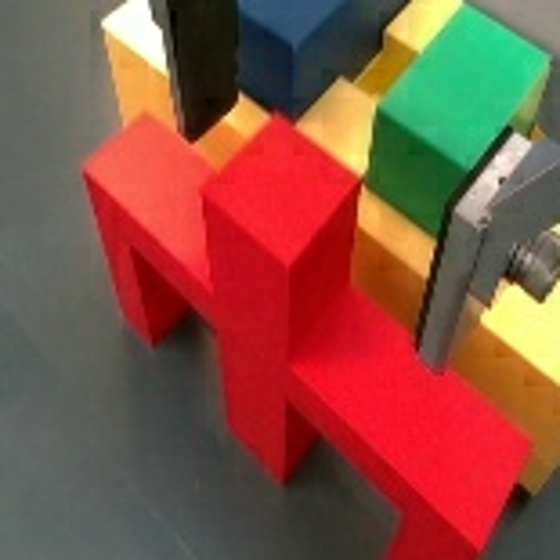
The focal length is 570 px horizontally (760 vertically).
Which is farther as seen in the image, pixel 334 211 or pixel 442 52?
pixel 442 52

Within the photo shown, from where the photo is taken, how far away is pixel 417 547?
0.518 ft

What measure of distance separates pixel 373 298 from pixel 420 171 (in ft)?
0.145

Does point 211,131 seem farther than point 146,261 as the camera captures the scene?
Yes

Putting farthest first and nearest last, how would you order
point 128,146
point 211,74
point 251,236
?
point 128,146 → point 211,74 → point 251,236

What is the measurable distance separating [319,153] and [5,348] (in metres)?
0.162

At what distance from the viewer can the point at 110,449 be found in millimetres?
218

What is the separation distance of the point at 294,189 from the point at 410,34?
0.136m

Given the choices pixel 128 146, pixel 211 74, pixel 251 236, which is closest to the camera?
pixel 251 236

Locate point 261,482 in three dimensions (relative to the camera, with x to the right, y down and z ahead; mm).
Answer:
(-7, 58, 212)

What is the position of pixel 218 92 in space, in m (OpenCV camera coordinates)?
(-0.018, -0.042, 0.171)

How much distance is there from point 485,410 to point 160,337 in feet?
0.458

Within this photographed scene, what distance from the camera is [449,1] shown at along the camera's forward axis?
26.5 centimetres

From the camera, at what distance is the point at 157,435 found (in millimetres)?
221

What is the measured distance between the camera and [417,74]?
0.198 m

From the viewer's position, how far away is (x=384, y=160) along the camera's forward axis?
19.8 centimetres

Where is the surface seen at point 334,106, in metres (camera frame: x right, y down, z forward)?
(0.022, -0.052, 0.231)

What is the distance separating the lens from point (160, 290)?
228mm

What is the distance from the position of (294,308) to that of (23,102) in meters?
0.234

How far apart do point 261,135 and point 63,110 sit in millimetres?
197

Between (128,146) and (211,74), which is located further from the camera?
(128,146)

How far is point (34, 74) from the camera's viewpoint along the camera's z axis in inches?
12.82

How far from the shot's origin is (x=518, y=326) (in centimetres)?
18.1
